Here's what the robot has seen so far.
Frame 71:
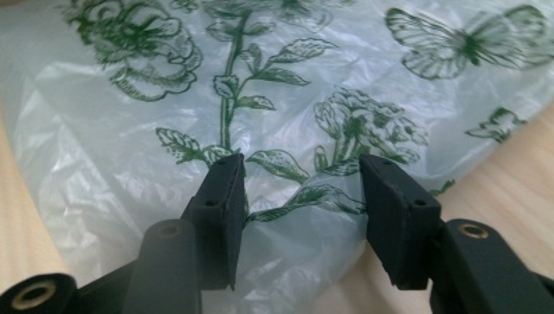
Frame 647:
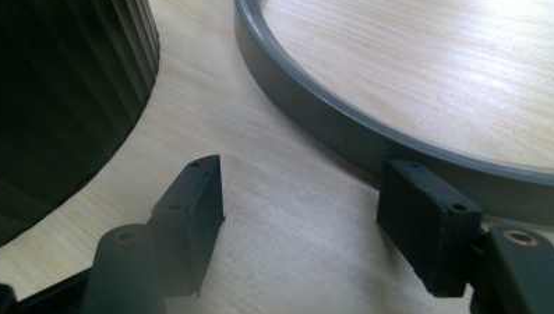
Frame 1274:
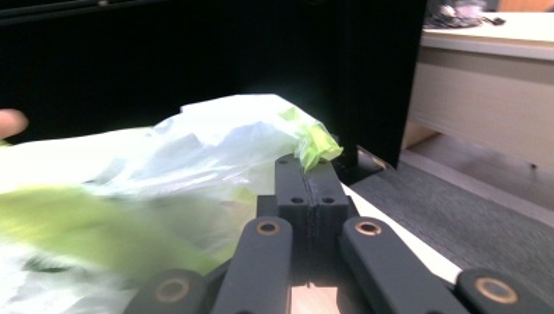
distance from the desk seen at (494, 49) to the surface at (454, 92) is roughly 26.8 centimetres
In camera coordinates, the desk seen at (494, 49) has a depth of 126.0 centimetres.
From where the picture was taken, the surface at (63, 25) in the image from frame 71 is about 15.1 centimetres away.
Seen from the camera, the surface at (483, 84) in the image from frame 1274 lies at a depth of 135.7 centimetres.
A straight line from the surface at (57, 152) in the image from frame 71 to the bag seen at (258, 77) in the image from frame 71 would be 7.9 centimetres long.
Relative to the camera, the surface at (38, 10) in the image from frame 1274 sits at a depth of 92.1 centimetres.
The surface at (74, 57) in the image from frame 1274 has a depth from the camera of 101.3 centimetres.
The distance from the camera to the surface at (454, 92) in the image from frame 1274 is 149.2 centimetres.
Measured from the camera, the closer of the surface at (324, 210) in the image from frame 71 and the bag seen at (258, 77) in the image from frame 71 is the surface at (324, 210) in the image from frame 71.
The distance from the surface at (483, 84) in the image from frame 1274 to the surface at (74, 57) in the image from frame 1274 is 164.6 centimetres.
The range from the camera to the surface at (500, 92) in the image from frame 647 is 13.8 centimetres.
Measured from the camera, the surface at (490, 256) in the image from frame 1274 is 120.5 centimetres away.
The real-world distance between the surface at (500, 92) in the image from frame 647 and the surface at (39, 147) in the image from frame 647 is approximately 18.2 centimetres.
